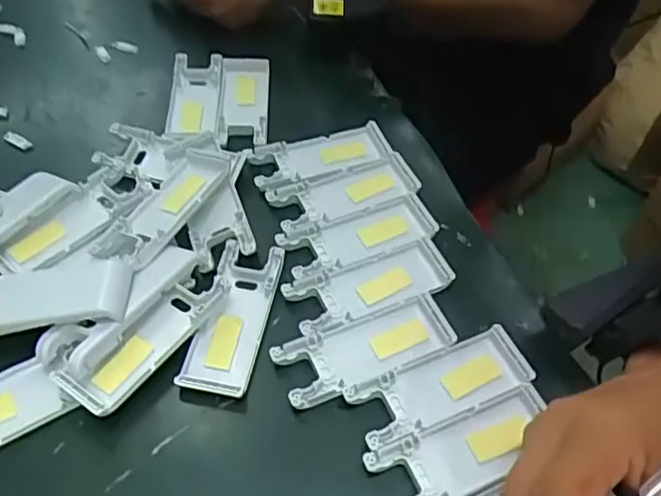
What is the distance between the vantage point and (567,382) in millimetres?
354

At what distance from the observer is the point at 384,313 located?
387 millimetres

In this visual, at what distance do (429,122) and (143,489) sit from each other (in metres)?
0.690

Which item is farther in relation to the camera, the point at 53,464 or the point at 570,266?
the point at 570,266

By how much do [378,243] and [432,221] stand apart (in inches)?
1.59

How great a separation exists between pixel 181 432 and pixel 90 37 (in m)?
0.389

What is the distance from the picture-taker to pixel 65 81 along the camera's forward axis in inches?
20.41

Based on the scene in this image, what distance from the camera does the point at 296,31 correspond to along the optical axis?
55.7 cm

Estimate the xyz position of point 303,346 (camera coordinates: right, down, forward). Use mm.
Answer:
(-16, 58, 369)

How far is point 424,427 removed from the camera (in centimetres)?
34.0

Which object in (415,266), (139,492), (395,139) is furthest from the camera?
(395,139)

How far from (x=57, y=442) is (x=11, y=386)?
0.043 metres

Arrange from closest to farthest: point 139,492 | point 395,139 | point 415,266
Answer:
point 139,492
point 415,266
point 395,139

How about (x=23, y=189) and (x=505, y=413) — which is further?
(x=23, y=189)

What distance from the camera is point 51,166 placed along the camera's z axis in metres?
0.461

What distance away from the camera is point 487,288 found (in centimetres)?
40.2

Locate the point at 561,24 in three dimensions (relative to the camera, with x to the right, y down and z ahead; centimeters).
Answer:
(23.1, -22.4, 62.5)

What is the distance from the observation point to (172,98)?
509 mm

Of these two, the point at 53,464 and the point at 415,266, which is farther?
the point at 415,266

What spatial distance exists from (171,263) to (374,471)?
172mm

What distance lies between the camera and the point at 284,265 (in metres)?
0.402

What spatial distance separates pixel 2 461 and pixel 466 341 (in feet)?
0.861

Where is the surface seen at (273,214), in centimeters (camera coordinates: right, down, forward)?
(-3.9, -2.3, 43.3)
